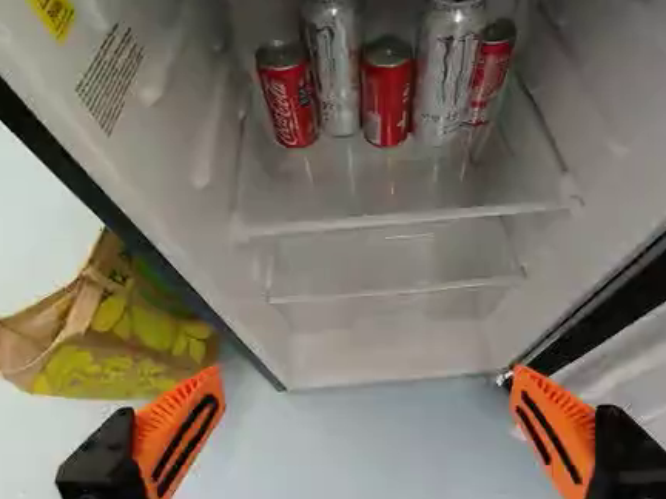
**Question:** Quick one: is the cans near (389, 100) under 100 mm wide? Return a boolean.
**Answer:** true

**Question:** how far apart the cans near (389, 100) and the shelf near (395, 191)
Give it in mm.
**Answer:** about 193 mm

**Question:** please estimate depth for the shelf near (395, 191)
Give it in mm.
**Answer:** about 591 mm

